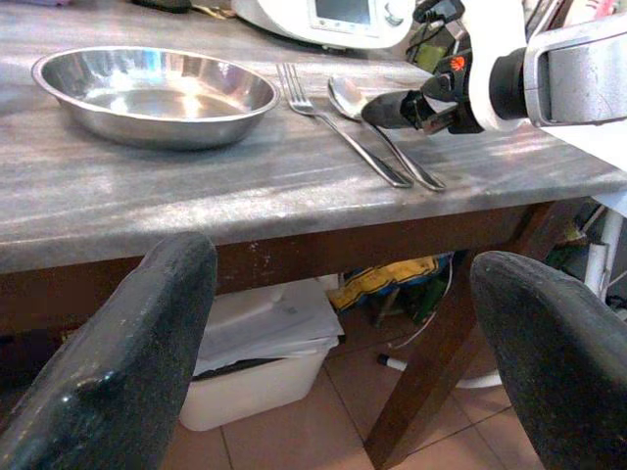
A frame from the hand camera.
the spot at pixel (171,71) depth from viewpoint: 32.4 cm
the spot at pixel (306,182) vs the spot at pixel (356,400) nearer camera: the spot at pixel (306,182)
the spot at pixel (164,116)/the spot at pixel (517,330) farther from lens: the spot at pixel (164,116)
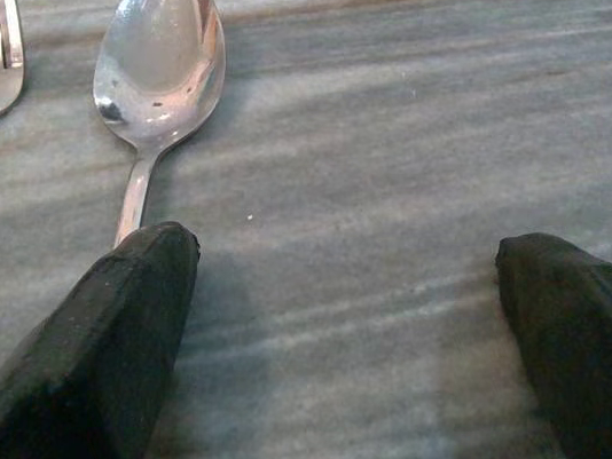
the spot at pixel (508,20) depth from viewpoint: 15.8 cm
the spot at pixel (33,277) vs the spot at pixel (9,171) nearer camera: the spot at pixel (33,277)
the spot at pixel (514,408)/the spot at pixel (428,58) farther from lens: the spot at pixel (428,58)
